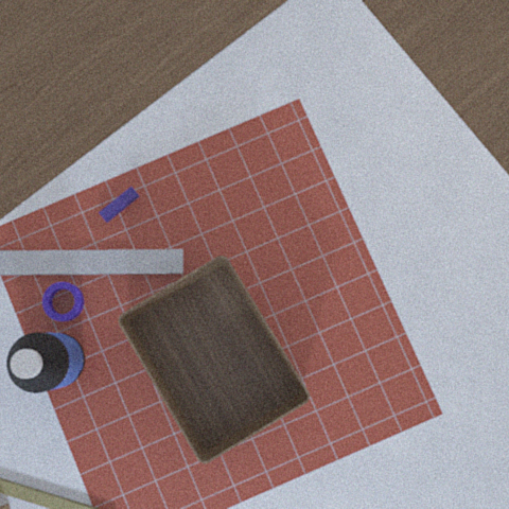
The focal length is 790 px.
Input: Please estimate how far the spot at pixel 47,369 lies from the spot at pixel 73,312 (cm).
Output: 13.5
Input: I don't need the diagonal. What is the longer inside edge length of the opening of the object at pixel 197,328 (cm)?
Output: 18.4
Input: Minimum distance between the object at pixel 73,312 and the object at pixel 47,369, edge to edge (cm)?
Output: 1.5
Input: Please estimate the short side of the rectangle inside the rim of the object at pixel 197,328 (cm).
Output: 13.7
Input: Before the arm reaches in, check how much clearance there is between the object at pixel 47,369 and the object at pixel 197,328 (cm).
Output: 6.4
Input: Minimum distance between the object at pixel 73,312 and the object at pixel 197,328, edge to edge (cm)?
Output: 6.0
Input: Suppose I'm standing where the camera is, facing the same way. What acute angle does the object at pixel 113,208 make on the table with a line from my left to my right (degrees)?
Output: 40
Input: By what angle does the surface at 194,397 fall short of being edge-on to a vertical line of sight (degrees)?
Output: 90
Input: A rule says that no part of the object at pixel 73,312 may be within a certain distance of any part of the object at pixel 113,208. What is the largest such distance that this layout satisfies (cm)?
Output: 8.8
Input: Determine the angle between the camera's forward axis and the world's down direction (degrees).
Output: 6
